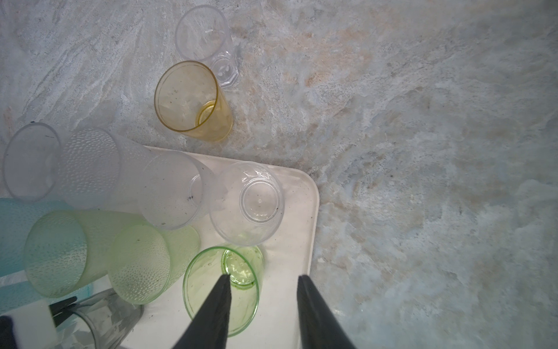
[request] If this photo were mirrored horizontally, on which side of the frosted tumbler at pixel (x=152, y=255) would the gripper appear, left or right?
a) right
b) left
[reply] b
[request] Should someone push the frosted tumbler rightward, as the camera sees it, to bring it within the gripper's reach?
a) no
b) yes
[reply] b
